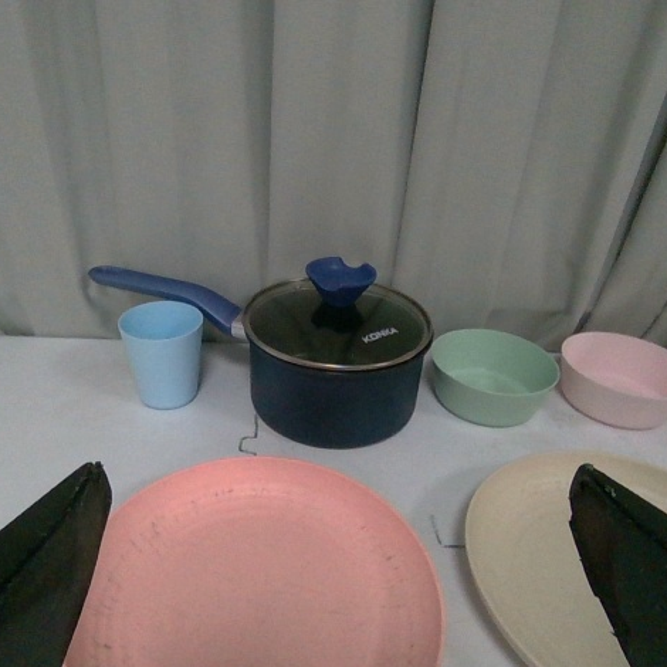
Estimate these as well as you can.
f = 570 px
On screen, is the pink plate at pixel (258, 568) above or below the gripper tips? Below.
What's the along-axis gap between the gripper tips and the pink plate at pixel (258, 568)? 18.4 cm.
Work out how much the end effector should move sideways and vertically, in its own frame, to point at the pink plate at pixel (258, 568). Left by 2.0 cm and down by 25.6 cm.
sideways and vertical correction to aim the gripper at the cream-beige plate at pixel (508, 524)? Right by 16.2 cm and down by 25.0 cm.
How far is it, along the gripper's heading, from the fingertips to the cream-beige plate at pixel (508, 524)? 21.7 cm.
